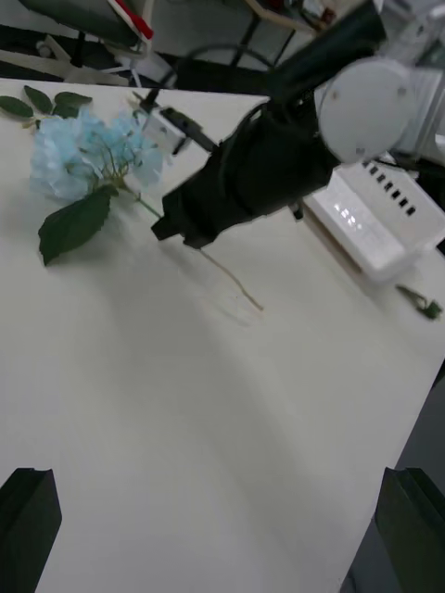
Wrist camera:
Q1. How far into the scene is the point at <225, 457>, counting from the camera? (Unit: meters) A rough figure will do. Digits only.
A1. 0.36

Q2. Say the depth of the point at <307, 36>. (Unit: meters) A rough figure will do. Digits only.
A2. 3.27

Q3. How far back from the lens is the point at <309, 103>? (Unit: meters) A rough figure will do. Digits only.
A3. 0.29

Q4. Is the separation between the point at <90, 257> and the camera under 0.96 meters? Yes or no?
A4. Yes.

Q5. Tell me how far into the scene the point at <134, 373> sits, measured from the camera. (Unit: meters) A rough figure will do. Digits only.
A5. 0.36

